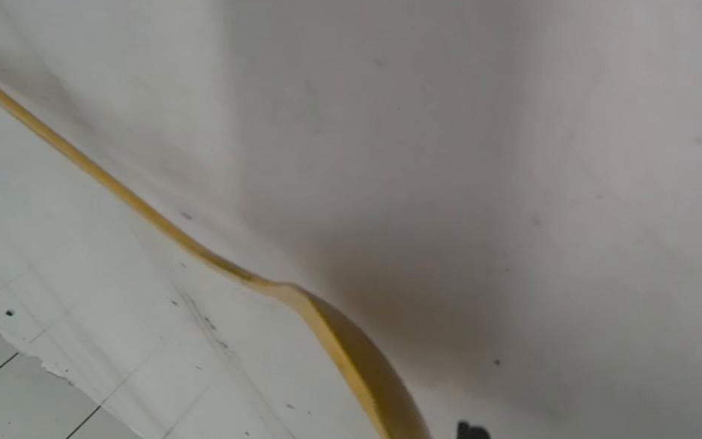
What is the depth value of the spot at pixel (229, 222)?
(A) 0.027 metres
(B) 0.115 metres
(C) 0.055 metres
B

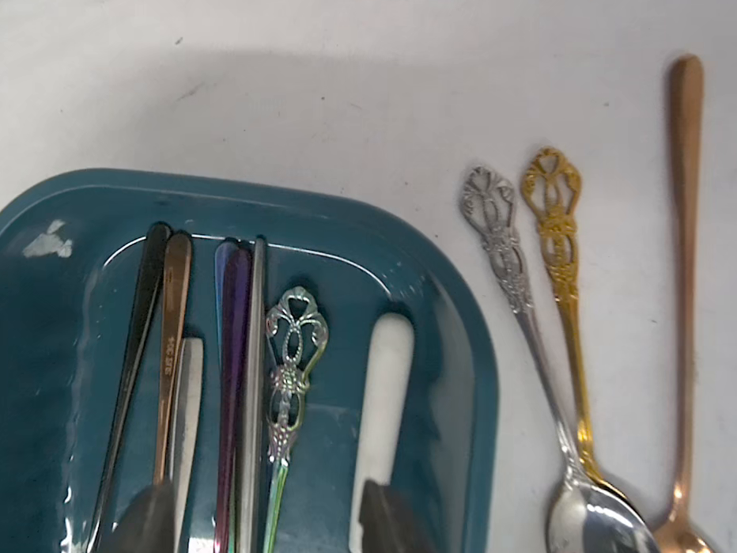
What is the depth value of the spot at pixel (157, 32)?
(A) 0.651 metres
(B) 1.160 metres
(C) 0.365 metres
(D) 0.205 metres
D

